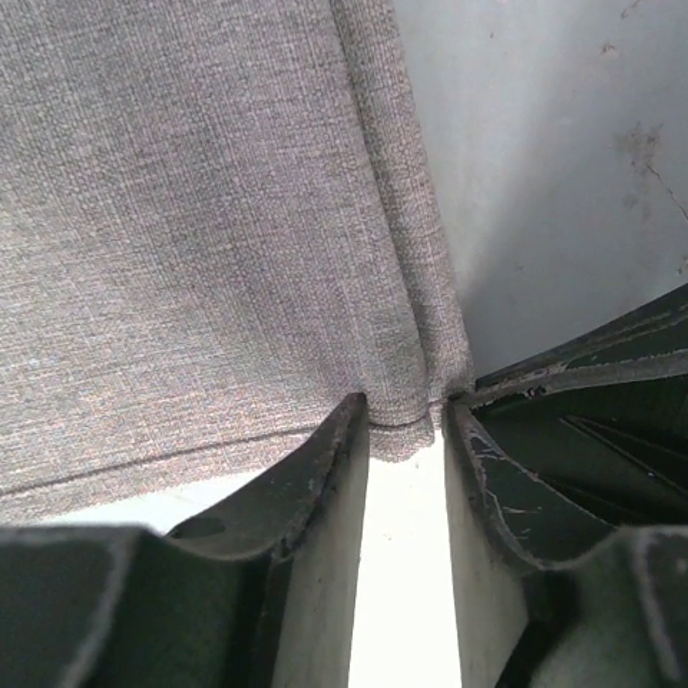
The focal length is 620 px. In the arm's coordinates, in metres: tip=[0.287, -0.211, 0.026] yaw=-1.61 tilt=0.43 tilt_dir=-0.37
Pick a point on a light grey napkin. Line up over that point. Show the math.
Light grey napkin: pixel (86, 244)
Spot straight below the gripper: (399, 403)
Error right in the image ≈ -0.067 m
Error up in the image ≈ 0.043 m
Image right, in the arm's axes = (cos(yaw), sin(yaw)) = (cos(-1.61), sin(-1.61)) = (-0.039, -0.999)
Image up, in the arm's axes = (-sin(yaw), cos(yaw)) = (0.999, -0.039)
Move = error right × image right + error up × image up = -0.067 × (-0.039, -0.999) + 0.043 × (0.999, -0.039) = (0.046, 0.065) m
Target = tip + move = (0.287, -0.211) + (0.046, 0.065) = (0.333, -0.146) m
Length of the move = √(0.046² + 0.065²) = 0.080 m
Lined up before the move (within 0.02 m)? 0.080 ≥ 0.02, so no
